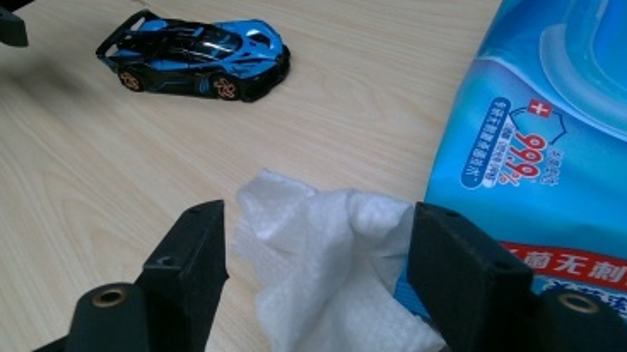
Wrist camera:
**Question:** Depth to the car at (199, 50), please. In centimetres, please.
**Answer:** 26.9cm.

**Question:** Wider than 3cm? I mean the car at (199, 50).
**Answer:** Yes.

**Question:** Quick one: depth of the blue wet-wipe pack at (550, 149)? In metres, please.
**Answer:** 0.114m.

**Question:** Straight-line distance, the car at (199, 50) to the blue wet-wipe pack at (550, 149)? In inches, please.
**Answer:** 9.1in.

